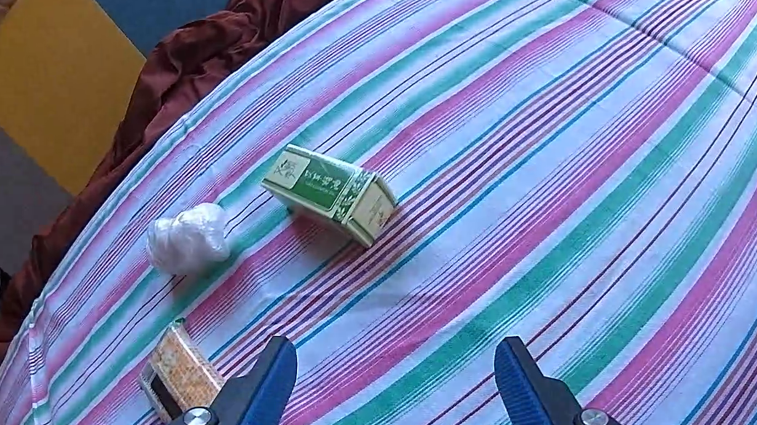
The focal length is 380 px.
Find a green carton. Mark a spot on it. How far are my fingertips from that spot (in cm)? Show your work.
Where the fingertips would meet: at (397, 345), depth ≈ 12.9 cm
Green carton: at (332, 192), depth ≈ 18.9 cm
Ahead = object depth - fingertip depth = 18.9 - 12.9 = 6.0 cm
Right of the fingertips ≈ -3.3 cm
Down from the fingertips ≈ -6.1 cm
Total distance = √(ahead² + right² + down²) = √(6.0² + (-3.3)² + (-6.1)²) = 9.2 cm
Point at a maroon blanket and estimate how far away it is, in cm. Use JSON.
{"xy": [188, 70], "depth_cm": 44.5}
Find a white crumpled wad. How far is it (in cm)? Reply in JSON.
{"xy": [188, 238], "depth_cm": 20.8}
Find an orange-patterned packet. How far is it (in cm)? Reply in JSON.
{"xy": [181, 374], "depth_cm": 18.5}
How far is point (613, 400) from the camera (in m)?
0.129
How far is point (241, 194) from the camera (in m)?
0.256
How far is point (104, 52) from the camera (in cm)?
56.7
